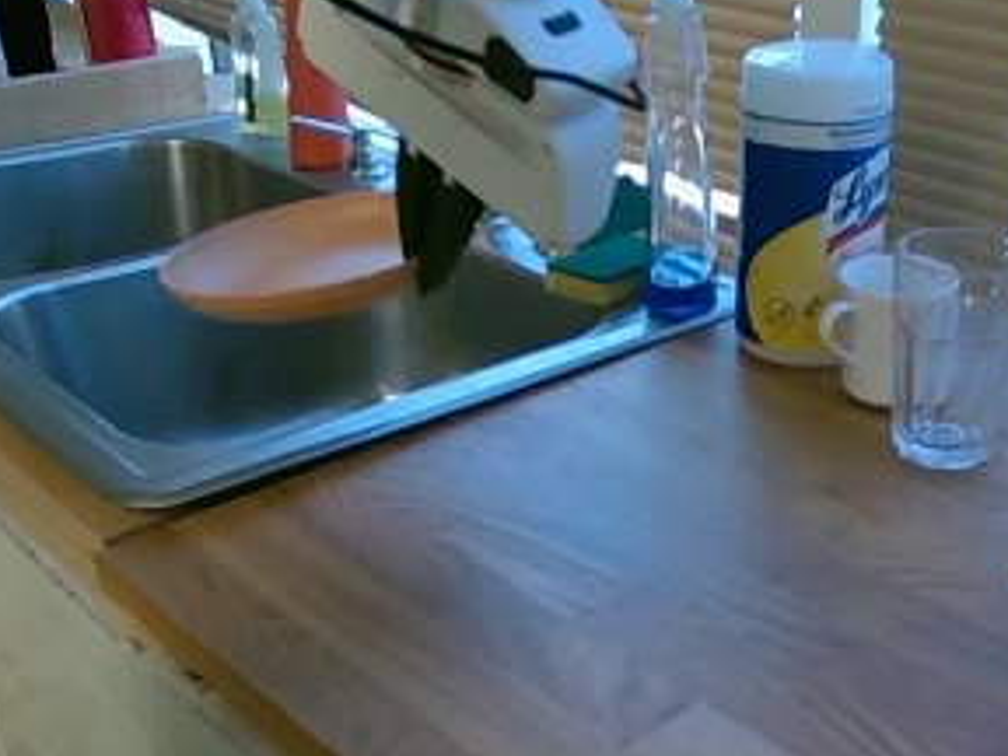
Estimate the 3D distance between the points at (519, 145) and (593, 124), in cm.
4.2
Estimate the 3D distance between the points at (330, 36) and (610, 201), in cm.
17.7
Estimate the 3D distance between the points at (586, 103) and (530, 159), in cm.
4.9
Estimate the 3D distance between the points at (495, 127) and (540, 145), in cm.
3.5
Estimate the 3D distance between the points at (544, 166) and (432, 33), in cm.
7.7
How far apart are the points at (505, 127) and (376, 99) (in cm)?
9.3
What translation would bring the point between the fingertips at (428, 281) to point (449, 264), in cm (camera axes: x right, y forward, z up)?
1.5, -1.3, 0.7
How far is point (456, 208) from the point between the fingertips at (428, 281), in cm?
7.4
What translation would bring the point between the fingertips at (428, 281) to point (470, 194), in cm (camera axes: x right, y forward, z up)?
3.6, -6.7, 3.3
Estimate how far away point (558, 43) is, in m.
0.63
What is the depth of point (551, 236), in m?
0.68
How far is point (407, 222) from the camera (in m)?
0.77
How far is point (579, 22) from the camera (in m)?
0.64
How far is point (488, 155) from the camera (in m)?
0.69
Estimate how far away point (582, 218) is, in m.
0.68
